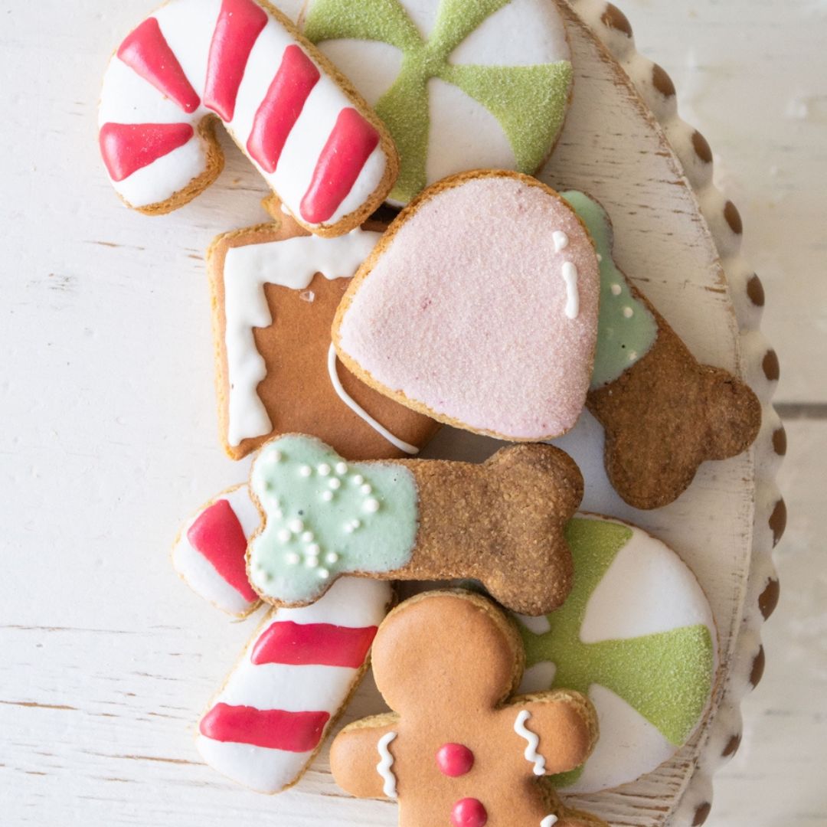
The green and white swirl cookie at (627, 649) has a depth from the camera of 38.6cm.
The surface at (341, 135) and the surface at (493, 354) sit about 6.5cm from each other.
The surface at (482, 609) and the pink sugar cookie at (479, 308) are 7.6cm apart.
Judging by eye, the bone-shaped cookie at (413, 521) is 36.9cm from the camera.
The range from the camera to the pink sugar cookie at (479, 308) is 36.7cm.
